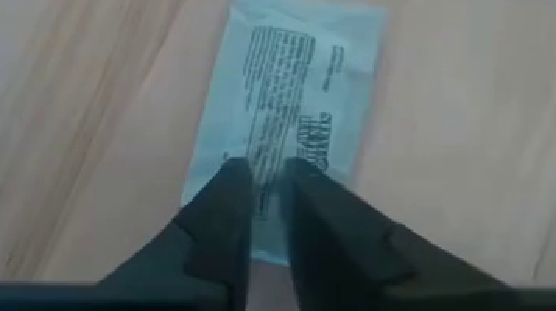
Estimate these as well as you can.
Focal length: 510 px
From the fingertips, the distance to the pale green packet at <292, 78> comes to 2.8 cm.
